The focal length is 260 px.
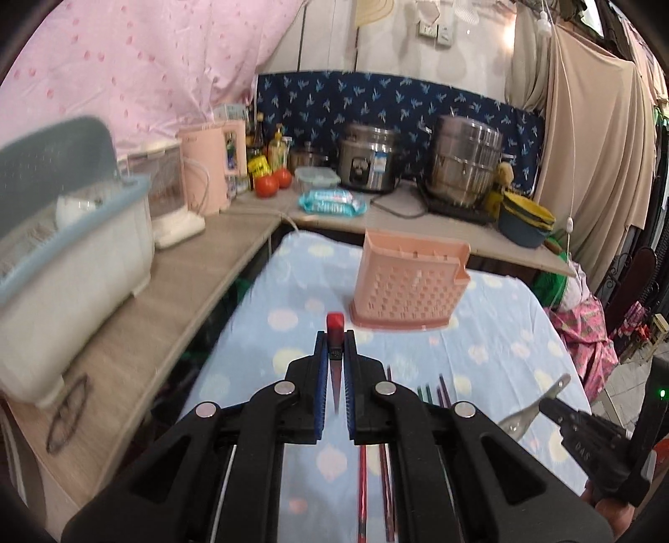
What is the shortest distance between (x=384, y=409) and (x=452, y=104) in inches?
50.25

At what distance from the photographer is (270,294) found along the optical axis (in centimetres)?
45.0

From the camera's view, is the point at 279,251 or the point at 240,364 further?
the point at 279,251

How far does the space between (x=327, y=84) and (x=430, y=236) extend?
0.86 metres

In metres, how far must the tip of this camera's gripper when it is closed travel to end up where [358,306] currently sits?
0.28

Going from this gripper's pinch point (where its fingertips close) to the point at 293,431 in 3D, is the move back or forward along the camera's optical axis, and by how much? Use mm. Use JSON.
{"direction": "back", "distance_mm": 68}

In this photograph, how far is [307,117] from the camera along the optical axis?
1.08 meters

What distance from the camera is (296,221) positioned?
71.0 centimetres

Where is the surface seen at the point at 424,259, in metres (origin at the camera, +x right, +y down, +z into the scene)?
(0.122, -0.016, 0.337)

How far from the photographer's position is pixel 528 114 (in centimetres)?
81.8

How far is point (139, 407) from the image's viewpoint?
19.7cm

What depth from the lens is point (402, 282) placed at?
0.36m

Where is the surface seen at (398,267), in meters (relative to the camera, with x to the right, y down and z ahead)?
(0.087, -0.004, 0.347)

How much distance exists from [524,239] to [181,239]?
1.04 m

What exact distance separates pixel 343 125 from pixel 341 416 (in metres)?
1.18

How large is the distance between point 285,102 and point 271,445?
1.33 meters

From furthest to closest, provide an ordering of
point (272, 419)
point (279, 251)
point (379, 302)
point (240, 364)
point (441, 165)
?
point (441, 165) > point (279, 251) > point (379, 302) > point (240, 364) > point (272, 419)

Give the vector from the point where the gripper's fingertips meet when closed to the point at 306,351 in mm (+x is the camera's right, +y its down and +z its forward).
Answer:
(-42, 82, 226)

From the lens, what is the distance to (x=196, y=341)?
0.35m

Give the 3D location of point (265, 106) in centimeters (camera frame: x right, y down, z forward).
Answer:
(-34.9, -81.9, 105.9)

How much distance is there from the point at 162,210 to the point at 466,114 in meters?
1.25

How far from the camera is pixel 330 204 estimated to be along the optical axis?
73.5cm

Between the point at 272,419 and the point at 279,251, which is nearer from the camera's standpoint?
the point at 272,419

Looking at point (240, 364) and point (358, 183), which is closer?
point (240, 364)

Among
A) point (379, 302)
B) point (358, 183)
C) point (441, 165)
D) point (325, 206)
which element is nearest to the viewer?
point (379, 302)

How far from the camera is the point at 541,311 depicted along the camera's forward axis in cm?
49.9

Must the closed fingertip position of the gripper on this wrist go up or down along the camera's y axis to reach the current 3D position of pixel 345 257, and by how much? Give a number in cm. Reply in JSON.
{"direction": "up", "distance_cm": 6.4}
